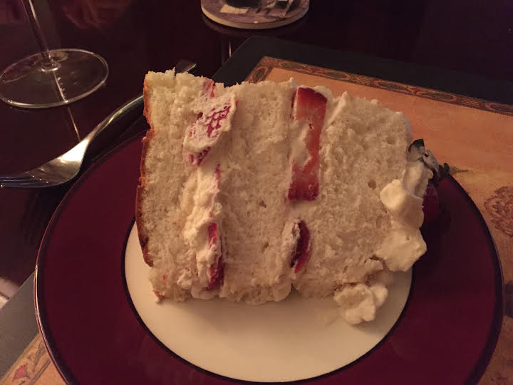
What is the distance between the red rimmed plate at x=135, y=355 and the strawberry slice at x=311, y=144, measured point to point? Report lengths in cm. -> 11.1cm
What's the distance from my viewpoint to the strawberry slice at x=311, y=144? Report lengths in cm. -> 26.9cm
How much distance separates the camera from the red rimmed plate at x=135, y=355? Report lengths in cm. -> 24.4cm
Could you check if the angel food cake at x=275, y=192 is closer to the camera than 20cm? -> nope
